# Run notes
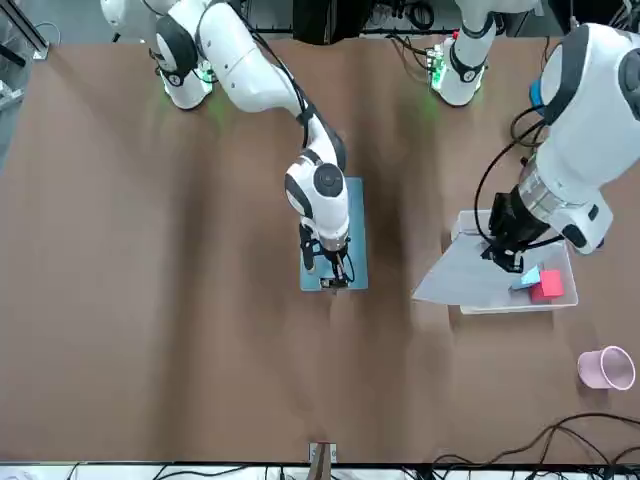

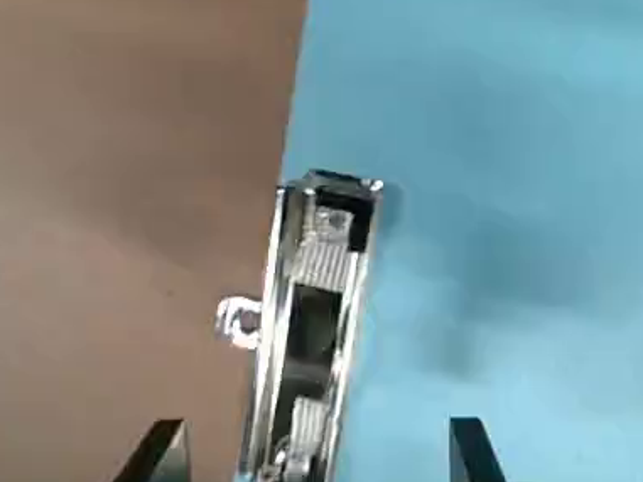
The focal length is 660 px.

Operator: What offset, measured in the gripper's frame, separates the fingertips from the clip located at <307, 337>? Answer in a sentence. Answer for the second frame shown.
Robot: The fingertips need to go 0.005 m left, 0.018 m up and 0.021 m forward.
